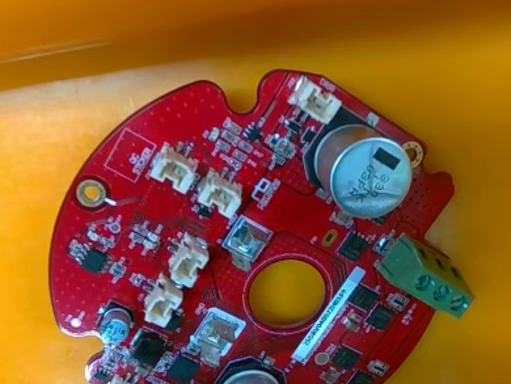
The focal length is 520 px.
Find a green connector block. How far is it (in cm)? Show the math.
Location: (430, 277)
Edges: (386, 252), (472, 300)
Span in pixels = √((472 − 386)² + (300 − 252)²) = 98 px
Physical span ≈ 2.1 cm
Distance = focal length × physical span ÷ span in pixels = 520 × 2.1 ÷ 98 = 11.1 cm
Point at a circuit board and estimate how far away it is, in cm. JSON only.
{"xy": [165, 239], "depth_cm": 11.2}
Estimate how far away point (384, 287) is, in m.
0.125
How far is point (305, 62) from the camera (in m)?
0.116
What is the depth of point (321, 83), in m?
0.106
